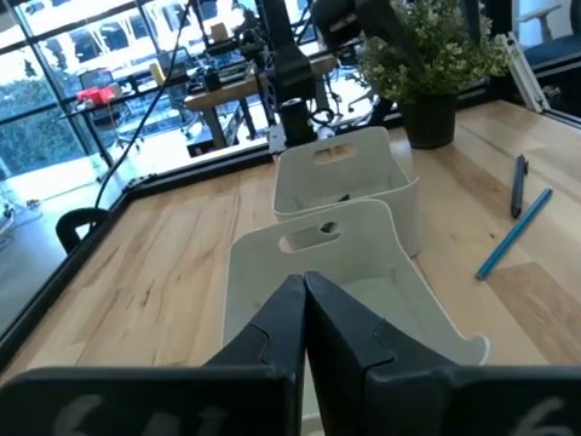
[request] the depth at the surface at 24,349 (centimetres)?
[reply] 42.3 centimetres
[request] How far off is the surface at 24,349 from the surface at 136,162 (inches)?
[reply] 143.9 inches
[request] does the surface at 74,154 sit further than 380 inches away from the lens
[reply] No
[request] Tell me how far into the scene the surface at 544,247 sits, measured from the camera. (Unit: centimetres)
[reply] 35.9 centimetres
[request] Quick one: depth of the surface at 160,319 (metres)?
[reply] 0.410 metres
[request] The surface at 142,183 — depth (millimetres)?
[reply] 826 millimetres
